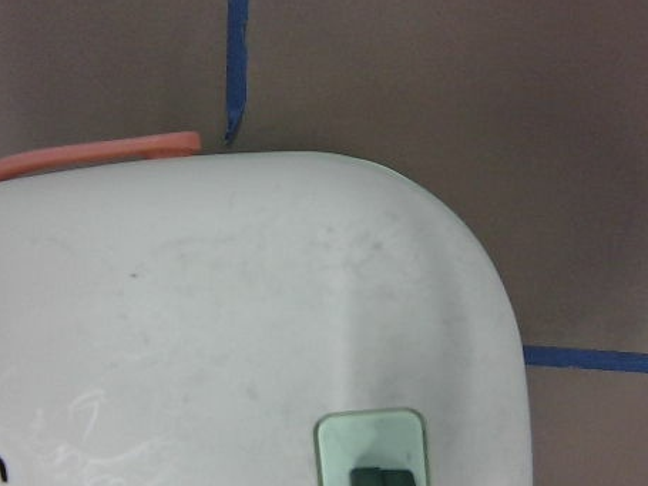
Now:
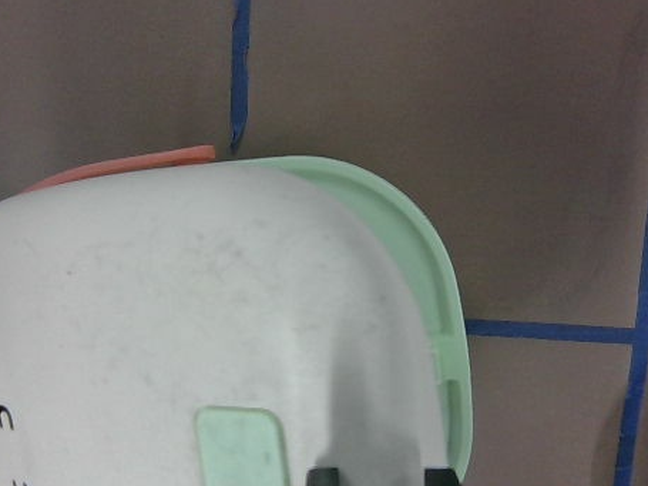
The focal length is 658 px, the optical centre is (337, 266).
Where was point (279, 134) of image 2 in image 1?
[284, 123]
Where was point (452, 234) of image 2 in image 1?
[490, 243]
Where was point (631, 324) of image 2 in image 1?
out of view
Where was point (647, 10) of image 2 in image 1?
out of view
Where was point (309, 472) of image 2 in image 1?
moved
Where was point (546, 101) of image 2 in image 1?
[607, 83]
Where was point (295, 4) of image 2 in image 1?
out of view
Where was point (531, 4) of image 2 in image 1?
out of view
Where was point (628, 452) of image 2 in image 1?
out of view
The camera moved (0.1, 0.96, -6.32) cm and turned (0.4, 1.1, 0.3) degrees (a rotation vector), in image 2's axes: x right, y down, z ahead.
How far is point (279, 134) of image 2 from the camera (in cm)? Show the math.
Match in image 1: (284, 123)
Lens distortion: small
With the camera's turn undone = (284, 123) rotated by (-0.4, -1.1, -0.3) degrees = (271, 128)
Parallax in x = 271 - 279 = -8 px, too small to triangulate
Depth by eye ≈ 38.6 cm
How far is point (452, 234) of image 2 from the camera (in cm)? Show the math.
Match in image 1: (490, 243)
Lens distortion: small
With the camera's turn undone = (490, 243) rotated by (-0.4, -1.1, -0.3) degrees = (477, 247)
Parallax in x = 477 - 452 = 25 px
Pixels from centre = 477 - 337 = 140 px
Depth = (focal length * move right - pixels from centre * move ahead) / parallax = (658 * 0.1 - 140 * (-6.32)) / 25 = (65.8 - (-884.8)) / 25 = 950.6 / 25 = 38.0 cm
